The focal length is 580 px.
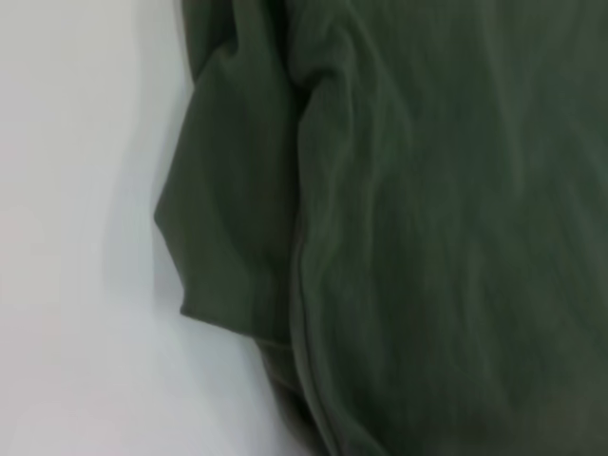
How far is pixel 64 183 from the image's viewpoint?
16.4cm

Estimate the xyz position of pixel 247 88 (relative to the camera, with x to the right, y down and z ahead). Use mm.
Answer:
(-16, -46, 185)

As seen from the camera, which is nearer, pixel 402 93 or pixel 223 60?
pixel 223 60

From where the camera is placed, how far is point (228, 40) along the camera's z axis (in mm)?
188

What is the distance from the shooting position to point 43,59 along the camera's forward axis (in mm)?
169

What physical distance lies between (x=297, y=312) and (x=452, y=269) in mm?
77

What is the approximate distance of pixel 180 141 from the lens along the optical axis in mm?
181

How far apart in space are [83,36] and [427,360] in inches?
6.14

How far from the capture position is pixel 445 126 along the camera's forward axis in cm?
24.1

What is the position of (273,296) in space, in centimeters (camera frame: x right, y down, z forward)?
(-0.8, 2.0, 18.0)

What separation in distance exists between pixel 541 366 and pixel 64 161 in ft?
0.631

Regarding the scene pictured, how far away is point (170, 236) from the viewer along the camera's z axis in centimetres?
17.4

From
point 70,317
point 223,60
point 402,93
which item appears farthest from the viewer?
point 402,93

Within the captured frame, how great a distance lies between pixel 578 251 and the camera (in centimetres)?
26.3

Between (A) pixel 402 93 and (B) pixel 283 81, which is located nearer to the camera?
(B) pixel 283 81

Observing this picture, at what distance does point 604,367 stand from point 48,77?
9.57 inches

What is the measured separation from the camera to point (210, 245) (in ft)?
0.582

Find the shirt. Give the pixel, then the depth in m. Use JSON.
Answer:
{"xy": [427, 238], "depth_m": 0.221}
